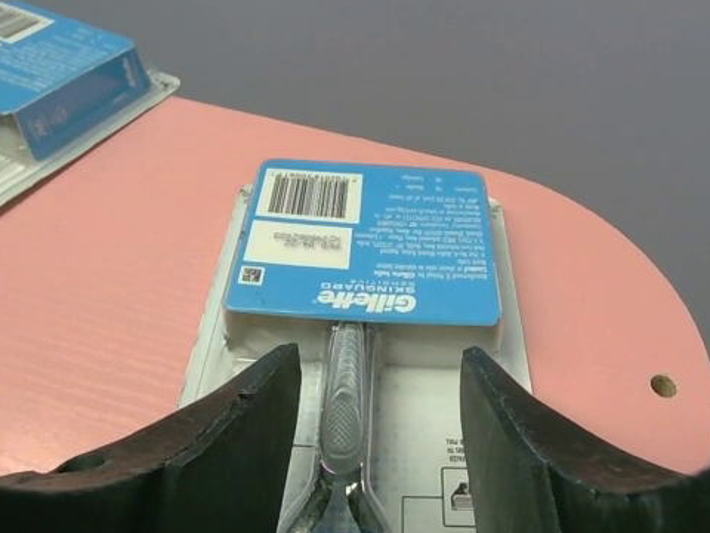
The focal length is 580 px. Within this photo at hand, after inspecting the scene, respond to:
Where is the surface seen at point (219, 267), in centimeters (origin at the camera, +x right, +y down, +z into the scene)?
(-4.7, 0.0, 20.5)

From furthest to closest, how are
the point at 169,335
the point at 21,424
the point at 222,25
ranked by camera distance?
1. the point at 222,25
2. the point at 169,335
3. the point at 21,424

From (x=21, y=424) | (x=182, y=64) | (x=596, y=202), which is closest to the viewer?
(x=21, y=424)

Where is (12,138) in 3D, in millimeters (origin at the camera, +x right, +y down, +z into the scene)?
(-133, -50, 237)

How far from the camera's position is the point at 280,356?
134 millimetres

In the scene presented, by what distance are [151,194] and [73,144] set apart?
0.151ft

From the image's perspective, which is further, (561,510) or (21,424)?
(21,424)

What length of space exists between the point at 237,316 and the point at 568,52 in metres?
0.247

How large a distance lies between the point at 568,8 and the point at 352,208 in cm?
19.0

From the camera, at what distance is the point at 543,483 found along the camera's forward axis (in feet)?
0.205

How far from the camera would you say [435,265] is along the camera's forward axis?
0.173 m

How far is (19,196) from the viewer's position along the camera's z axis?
0.227 m

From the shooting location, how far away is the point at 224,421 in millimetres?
94

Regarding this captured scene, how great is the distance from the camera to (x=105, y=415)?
167 mm

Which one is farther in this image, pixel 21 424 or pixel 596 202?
pixel 596 202

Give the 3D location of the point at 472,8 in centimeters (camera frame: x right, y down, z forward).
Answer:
(6.5, -14.2, 31.9)

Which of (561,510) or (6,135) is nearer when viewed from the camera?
(561,510)

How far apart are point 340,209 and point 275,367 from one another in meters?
0.078

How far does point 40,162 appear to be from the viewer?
23.7cm

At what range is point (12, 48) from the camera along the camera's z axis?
259mm

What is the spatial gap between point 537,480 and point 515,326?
0.126 meters

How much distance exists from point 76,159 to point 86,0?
0.286m

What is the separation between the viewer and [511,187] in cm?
24.0
